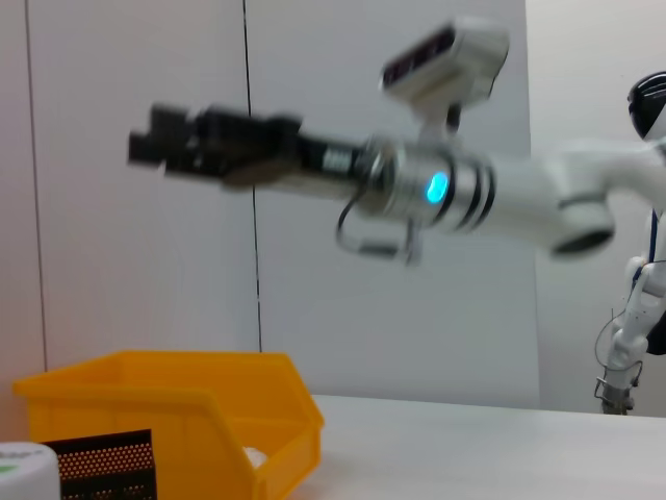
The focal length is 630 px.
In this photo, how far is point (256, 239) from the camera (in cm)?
96.7

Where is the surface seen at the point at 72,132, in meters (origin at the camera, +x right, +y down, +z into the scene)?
(-0.256, -0.121, 0.645)

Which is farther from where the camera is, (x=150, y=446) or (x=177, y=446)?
(x=177, y=446)

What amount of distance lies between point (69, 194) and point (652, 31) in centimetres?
223.3

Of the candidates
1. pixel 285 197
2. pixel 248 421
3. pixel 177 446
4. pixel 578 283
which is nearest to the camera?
pixel 177 446

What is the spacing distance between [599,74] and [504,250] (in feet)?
5.70

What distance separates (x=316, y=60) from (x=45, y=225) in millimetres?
477

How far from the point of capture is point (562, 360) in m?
2.35

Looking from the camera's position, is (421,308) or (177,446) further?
(421,308)

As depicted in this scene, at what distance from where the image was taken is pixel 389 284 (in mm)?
897

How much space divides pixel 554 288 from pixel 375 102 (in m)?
1.69

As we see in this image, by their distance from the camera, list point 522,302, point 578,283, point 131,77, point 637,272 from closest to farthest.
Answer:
1. point 131,77
2. point 522,302
3. point 637,272
4. point 578,283

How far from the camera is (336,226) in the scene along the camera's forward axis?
924 millimetres

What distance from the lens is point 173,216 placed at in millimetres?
790

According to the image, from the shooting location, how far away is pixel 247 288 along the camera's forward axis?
37.23 inches

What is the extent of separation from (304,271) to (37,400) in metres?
0.48

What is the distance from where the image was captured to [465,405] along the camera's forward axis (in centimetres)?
81.8

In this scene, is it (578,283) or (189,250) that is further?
(578,283)

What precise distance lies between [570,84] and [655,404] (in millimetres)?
1209

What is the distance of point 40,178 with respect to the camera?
604 mm

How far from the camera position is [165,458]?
474 mm

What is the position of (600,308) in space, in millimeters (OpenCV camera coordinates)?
(988, 202, 2299)

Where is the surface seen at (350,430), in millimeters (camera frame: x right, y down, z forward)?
(28, 206, 737)
